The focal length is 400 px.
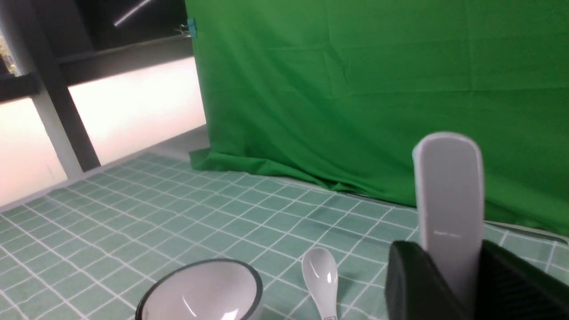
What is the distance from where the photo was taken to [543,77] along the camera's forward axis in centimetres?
42.3

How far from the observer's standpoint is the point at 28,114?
4.780 ft

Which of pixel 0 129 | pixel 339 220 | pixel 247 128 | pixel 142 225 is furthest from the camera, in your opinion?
pixel 0 129

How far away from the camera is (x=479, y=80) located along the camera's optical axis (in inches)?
18.23

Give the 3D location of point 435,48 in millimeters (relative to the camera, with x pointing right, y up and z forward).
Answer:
(169, 141, 480)

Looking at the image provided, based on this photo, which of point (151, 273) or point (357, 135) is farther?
point (357, 135)

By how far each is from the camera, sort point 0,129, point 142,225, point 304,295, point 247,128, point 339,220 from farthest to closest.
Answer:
point 0,129 > point 247,128 > point 142,225 > point 339,220 > point 304,295

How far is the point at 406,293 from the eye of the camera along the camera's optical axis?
0.281ft

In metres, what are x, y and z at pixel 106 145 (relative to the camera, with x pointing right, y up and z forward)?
(-0.789, 0.094, 1.715)

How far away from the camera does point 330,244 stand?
502 millimetres

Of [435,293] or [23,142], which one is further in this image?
[23,142]

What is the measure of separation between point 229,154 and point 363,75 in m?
0.320

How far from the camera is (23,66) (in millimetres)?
1397

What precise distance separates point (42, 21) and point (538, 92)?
5.279ft

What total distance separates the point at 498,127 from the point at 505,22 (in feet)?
0.380

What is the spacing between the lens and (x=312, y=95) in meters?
0.617

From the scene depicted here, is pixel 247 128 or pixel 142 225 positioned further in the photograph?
pixel 247 128

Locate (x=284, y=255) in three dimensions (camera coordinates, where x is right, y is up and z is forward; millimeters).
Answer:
(-11, -108, 495)

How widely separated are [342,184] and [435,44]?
0.246 meters

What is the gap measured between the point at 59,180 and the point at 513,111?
1.599 meters

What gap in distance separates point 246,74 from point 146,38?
1.368 metres

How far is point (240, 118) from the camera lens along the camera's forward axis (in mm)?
744

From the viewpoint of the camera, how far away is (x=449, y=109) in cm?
49.5
